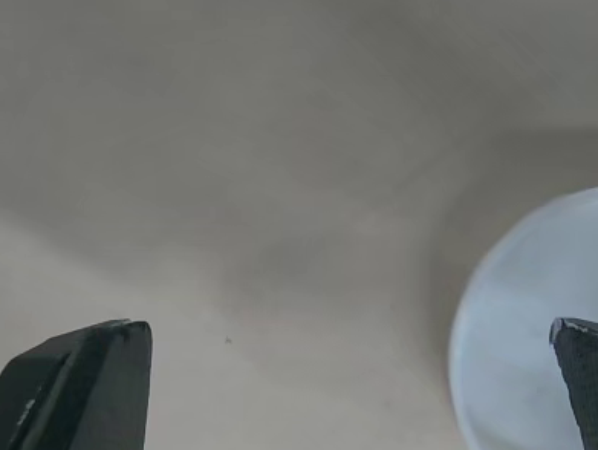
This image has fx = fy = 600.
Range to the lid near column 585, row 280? Estimated at 0.119 m.
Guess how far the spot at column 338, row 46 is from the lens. About 0.125 m.
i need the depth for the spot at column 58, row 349 Estimated at 0.076 m.
